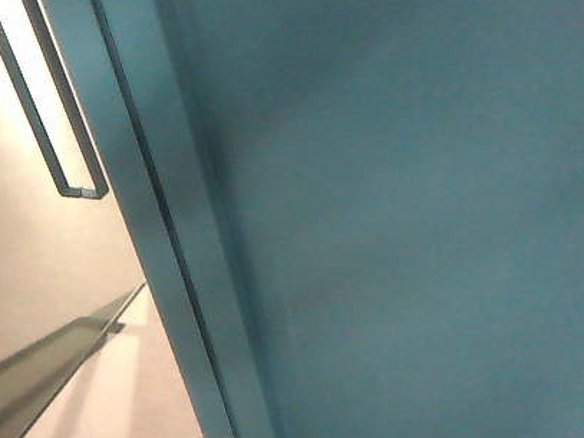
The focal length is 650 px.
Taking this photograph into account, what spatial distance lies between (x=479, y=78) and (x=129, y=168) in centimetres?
14.5

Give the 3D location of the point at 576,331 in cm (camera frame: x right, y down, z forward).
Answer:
(11.9, 4.7, 28.0)

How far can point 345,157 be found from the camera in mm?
261

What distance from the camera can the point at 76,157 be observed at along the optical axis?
1.694 m

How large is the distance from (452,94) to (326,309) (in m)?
0.123

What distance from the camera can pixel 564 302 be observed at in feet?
0.898

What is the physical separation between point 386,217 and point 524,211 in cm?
5.3

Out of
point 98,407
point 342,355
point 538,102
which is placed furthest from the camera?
point 98,407

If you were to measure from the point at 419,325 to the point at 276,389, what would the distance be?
0.097 meters

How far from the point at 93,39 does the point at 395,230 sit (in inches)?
5.58

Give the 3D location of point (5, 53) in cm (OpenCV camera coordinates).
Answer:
(-57.2, -32.9, 128.6)

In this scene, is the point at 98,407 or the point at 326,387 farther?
the point at 98,407

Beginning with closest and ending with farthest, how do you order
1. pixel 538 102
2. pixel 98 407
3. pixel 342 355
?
pixel 538 102 → pixel 342 355 → pixel 98 407

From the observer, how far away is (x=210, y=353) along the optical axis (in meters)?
0.340

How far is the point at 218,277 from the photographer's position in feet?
0.997

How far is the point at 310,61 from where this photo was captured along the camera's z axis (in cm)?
24.1

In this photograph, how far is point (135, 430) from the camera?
152.6 centimetres

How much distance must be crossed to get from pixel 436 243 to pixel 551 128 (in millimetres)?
65

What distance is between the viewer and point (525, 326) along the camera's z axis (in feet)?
0.939

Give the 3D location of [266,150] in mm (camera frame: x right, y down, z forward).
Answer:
(-11, -28, 267)

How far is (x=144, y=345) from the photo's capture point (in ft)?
5.743

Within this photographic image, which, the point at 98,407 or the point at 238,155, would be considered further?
the point at 98,407
